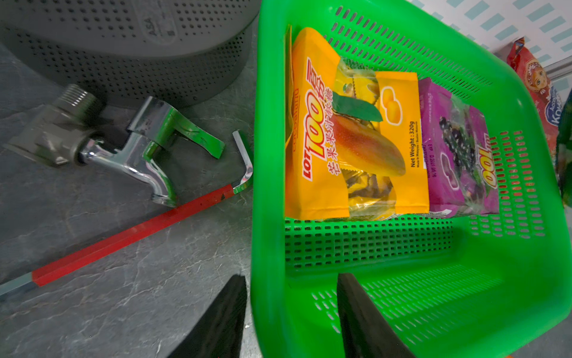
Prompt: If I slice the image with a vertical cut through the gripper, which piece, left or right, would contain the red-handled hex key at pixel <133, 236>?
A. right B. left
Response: B.

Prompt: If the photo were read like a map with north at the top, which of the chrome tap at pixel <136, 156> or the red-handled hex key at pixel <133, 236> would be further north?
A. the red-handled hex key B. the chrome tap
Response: B.

